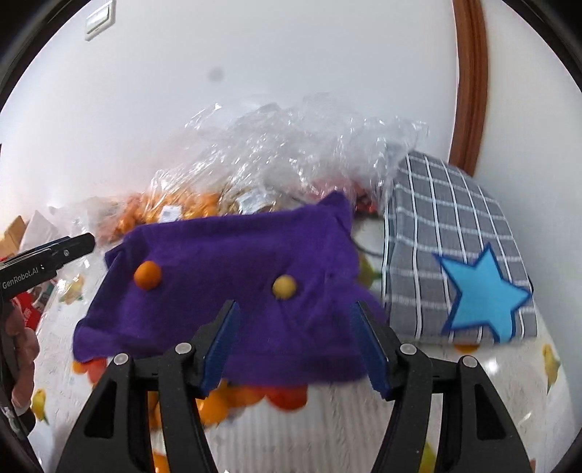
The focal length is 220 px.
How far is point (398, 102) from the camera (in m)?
0.36
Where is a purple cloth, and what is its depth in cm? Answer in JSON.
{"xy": [226, 255], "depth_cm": 30.3}
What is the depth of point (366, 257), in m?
0.29
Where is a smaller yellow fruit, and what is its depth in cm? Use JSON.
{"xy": [284, 286], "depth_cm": 23.7}
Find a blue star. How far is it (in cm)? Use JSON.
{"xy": [485, 294], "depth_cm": 19.6}
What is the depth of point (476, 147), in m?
0.37
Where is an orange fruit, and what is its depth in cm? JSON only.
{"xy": [147, 275], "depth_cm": 25.0}
